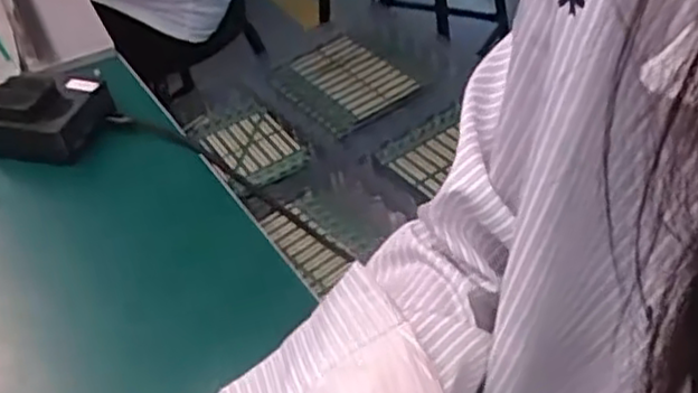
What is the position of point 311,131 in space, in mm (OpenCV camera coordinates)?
(-47, -82, 1008)

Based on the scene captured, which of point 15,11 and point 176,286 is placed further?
point 15,11

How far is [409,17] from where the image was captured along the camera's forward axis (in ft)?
4.640

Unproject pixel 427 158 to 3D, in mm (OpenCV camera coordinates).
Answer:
(96, -46, 961)

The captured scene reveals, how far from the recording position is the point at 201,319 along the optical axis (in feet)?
1.579

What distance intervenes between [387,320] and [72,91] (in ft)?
1.081

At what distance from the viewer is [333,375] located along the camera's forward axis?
35.1 centimetres

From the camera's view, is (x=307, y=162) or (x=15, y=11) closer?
(x=15, y=11)

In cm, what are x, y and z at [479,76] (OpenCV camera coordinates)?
(6.1, -5.6, 37.1)

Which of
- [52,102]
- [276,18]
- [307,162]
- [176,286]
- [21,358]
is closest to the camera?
[21,358]

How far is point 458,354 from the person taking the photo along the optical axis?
1.179 ft

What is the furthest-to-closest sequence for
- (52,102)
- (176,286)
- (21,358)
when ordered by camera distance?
(52,102) → (176,286) → (21,358)

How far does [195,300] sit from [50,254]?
0.302 feet

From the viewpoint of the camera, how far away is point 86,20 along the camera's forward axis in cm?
63.5

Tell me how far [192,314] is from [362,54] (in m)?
0.720

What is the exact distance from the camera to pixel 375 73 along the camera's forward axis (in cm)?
111.3

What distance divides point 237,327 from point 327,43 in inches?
28.91

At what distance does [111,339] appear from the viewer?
45.7cm

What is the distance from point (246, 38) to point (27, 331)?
0.767m

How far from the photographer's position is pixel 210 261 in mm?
514

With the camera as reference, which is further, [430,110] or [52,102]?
[430,110]

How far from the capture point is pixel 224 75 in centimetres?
111.0

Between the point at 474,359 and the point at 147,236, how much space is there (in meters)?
0.242
